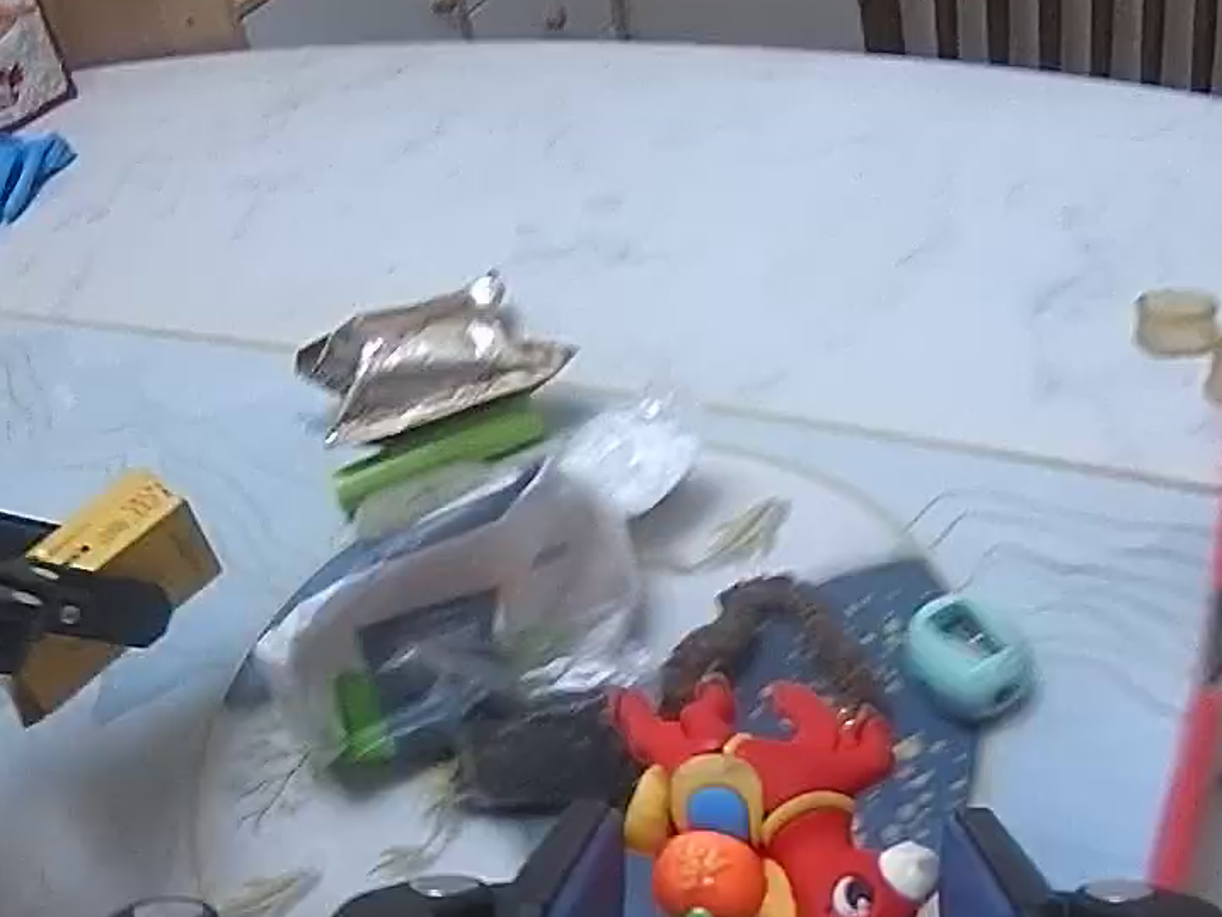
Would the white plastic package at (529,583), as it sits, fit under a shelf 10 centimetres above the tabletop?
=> yes
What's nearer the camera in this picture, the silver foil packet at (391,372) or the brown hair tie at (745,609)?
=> the brown hair tie
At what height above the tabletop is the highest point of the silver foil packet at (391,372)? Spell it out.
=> five centimetres
